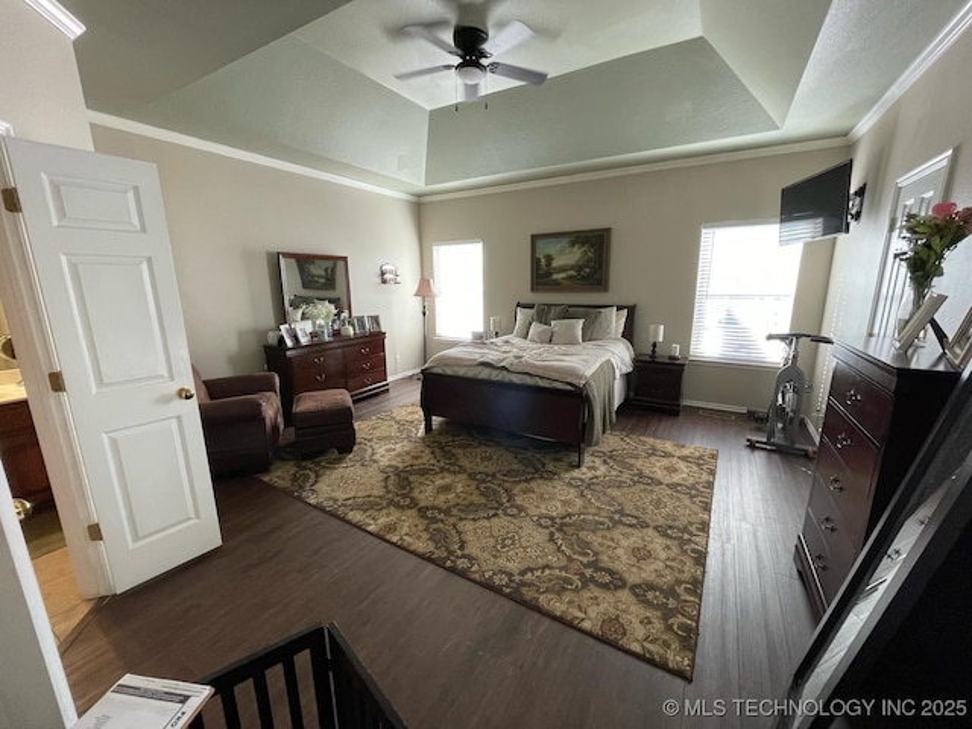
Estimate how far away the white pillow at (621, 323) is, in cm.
494.1
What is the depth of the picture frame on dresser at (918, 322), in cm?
150.3
